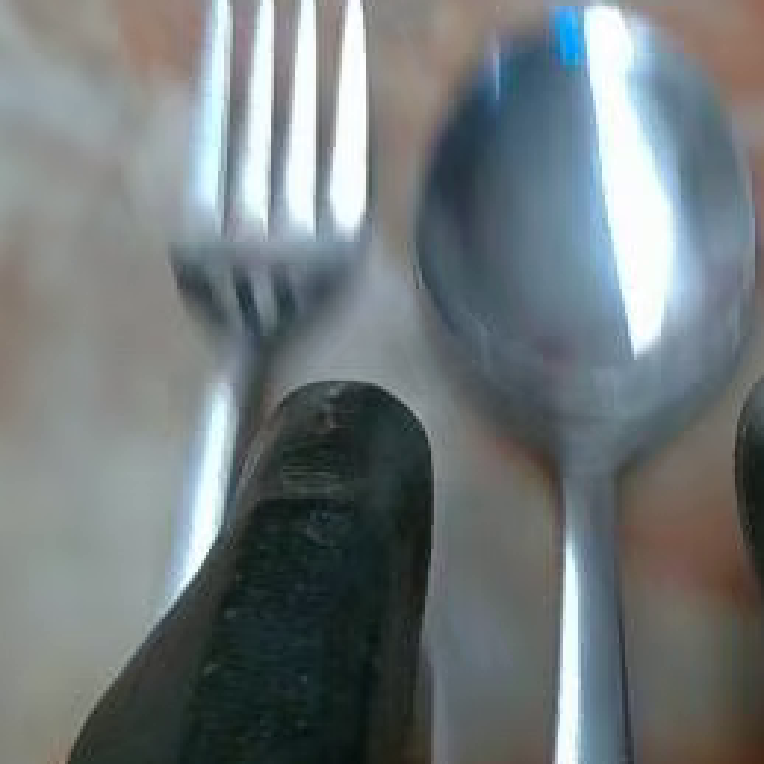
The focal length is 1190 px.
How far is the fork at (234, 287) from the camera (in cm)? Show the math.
Actual span ≈ 1.9 cm
Opposite edges: (177, 286), (336, 289)
Apparent span = √((336 - 177)² + (289 - 286)²) = 159 px
Depth = focal length × actual span / apparent span = 1190 × 1.9 / 159 = 14.2 cm
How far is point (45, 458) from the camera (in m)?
0.127
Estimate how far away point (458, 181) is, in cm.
13.3
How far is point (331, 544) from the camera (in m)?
0.078
